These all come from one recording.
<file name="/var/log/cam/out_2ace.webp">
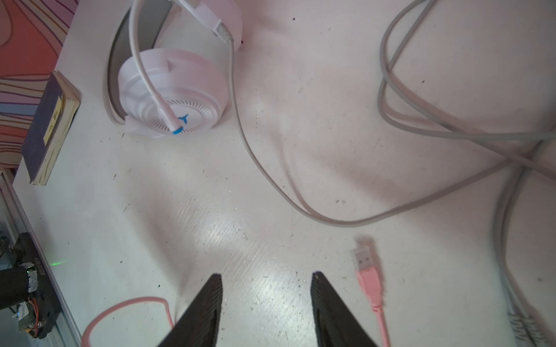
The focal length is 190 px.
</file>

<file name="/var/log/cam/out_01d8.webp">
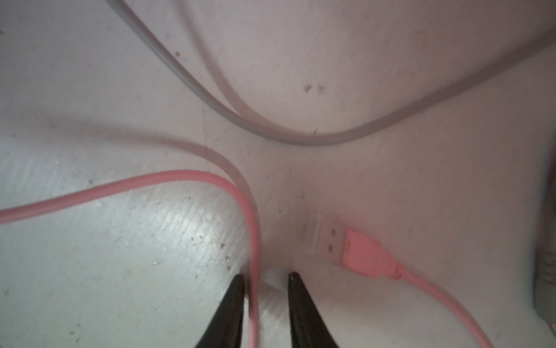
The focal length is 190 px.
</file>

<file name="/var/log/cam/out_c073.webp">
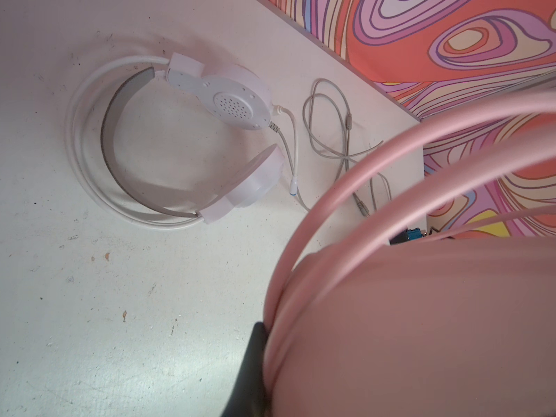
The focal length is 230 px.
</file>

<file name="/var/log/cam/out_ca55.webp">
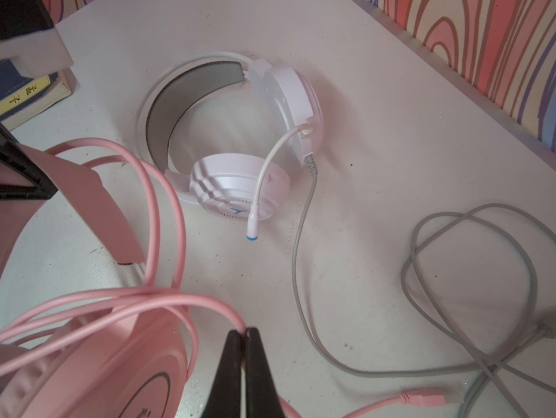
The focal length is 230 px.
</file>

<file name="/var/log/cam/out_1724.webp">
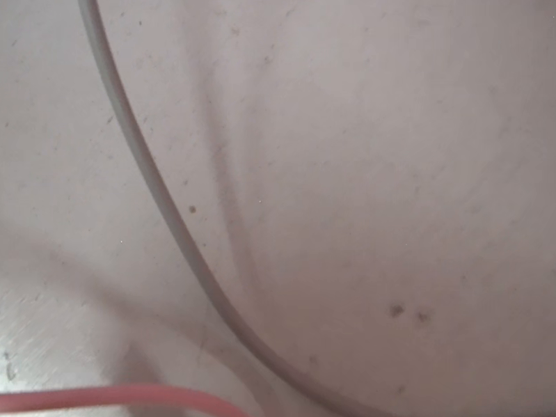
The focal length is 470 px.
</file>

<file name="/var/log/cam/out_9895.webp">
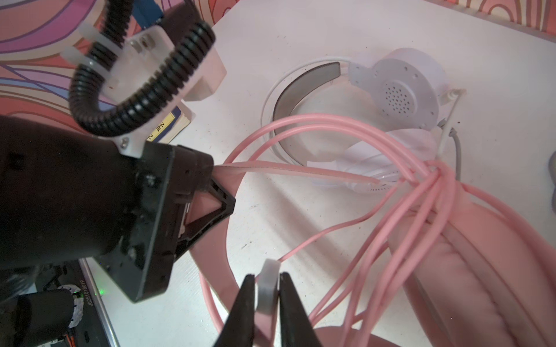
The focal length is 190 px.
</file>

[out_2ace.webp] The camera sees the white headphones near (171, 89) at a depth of 161 mm.
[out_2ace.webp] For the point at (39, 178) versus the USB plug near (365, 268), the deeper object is the point at (39, 178).
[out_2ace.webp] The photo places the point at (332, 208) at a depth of 182 mm.
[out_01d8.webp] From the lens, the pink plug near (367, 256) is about 92 mm away.
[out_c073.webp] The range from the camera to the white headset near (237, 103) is 281 mm.
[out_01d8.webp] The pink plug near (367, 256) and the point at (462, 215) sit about 46 mm from each other.
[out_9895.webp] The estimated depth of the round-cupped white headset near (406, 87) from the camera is 216 mm.
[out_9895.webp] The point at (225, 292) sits 145 mm from the camera.
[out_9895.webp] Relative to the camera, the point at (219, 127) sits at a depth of 352 mm.
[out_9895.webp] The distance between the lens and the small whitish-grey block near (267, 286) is 77 mm.
